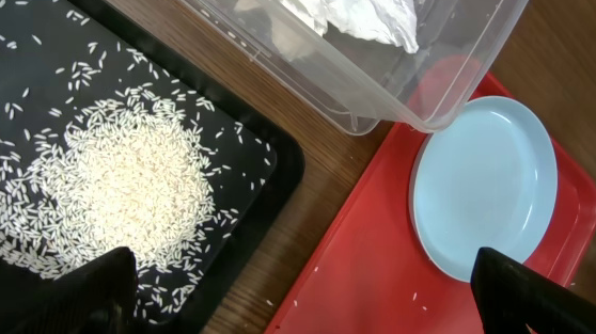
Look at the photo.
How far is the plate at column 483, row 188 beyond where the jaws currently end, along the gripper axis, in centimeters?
23.1 centimeters

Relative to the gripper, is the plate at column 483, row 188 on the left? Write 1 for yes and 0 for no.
0

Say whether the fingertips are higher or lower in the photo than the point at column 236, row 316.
higher

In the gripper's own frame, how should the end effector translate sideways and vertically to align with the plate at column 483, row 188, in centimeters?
18.3 centimeters to the right, 12.8 centimeters down

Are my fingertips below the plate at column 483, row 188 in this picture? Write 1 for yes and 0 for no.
1

